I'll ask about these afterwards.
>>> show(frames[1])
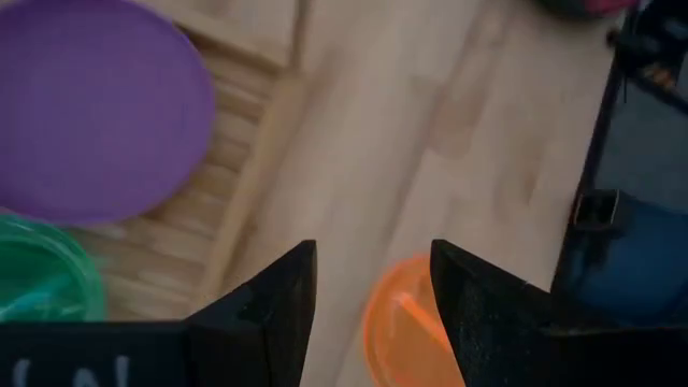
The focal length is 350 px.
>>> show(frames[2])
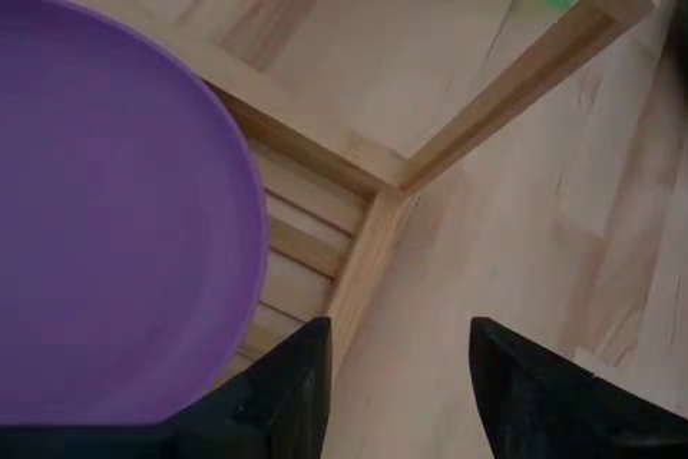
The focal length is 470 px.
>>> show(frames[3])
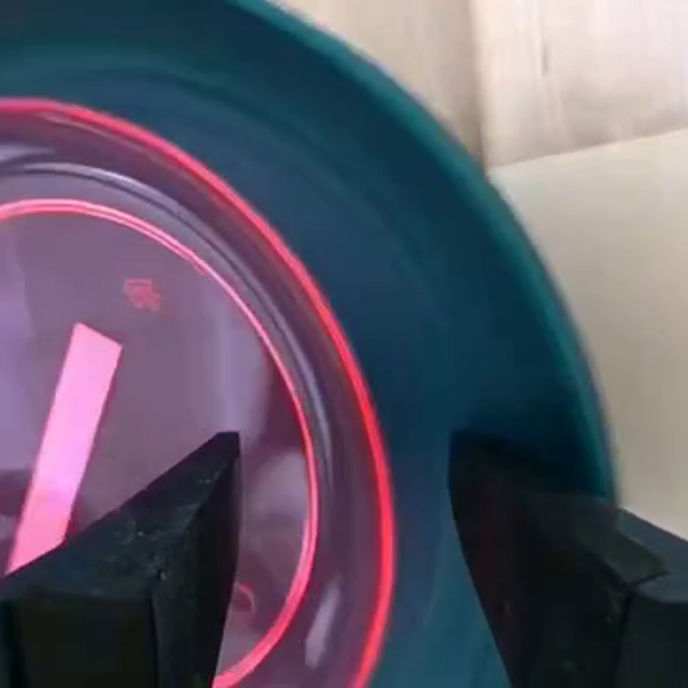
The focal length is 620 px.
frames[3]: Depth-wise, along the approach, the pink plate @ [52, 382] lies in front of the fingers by 0.03 metres.
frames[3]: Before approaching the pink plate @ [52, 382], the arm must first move 0.06 metres to the left and 0.00 metres up.
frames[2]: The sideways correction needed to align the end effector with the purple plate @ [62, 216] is 0.14 metres to the left.
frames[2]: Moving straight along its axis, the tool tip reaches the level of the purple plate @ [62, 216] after 0.09 metres.
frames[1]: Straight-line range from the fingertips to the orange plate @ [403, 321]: 0.27 metres.
